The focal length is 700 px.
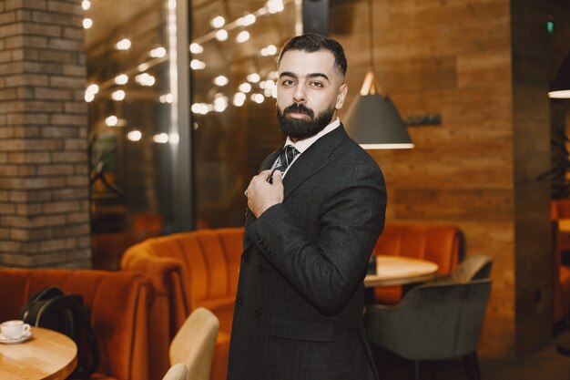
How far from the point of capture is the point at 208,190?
559 centimetres

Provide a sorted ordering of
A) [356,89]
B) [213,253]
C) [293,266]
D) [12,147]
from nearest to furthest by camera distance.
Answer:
[293,266] → [12,147] → [213,253] → [356,89]

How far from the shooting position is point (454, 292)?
3654 millimetres

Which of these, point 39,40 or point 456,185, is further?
point 456,185

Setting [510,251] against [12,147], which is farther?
[510,251]

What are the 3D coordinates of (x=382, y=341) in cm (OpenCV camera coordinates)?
(53, 82, 379)

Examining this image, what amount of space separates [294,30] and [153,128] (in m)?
1.62

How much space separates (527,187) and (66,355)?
394 centimetres

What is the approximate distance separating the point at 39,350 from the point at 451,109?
386 centimetres

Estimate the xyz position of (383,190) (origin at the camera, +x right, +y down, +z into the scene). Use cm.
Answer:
(22, 0, 153)

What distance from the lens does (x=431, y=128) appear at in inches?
216

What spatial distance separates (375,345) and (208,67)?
2588mm

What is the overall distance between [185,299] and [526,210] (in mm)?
2905

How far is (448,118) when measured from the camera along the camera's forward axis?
213 inches

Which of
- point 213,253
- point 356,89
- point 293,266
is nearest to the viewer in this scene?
point 293,266

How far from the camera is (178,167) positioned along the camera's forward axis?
5340mm

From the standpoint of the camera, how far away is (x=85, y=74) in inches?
163

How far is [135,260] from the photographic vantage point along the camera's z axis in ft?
12.7

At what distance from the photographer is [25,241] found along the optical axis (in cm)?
387

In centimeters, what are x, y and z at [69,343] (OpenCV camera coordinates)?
(-78, 55, 251)

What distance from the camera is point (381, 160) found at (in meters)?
5.77

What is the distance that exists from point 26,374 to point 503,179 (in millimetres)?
3924

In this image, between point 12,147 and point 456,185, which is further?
point 456,185
